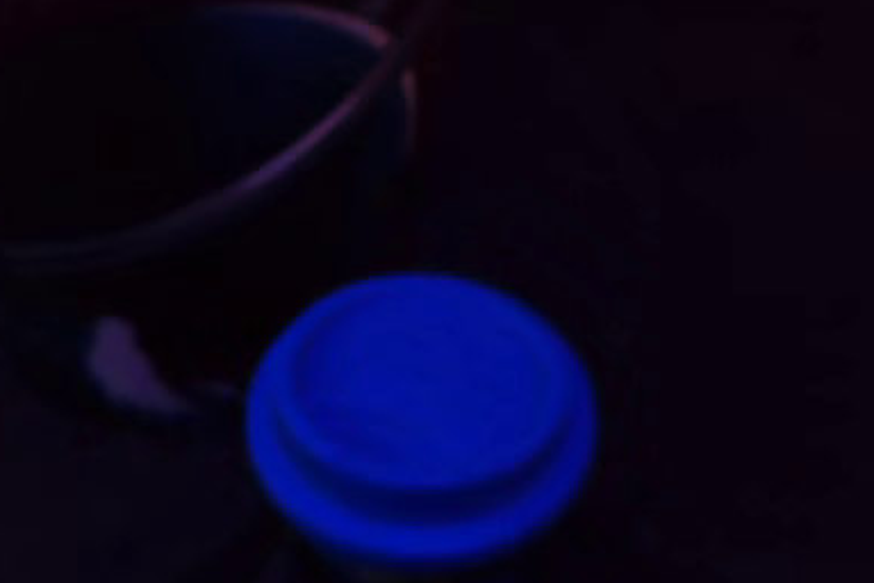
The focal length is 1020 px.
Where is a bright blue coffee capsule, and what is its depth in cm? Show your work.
Pixel: (422, 417)
Opposite edges: (248, 444), (593, 401)
Size in pixels = √((593 - 248)² + (444 - 401)²) = 348 px
Real size ≈ 3.6 cm
Depth = focal length × real size / size in pixels = 1020 × 3.6 / 348 = 10.6 cm
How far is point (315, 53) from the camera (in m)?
0.108
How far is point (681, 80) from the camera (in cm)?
21.3
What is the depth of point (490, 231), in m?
0.180
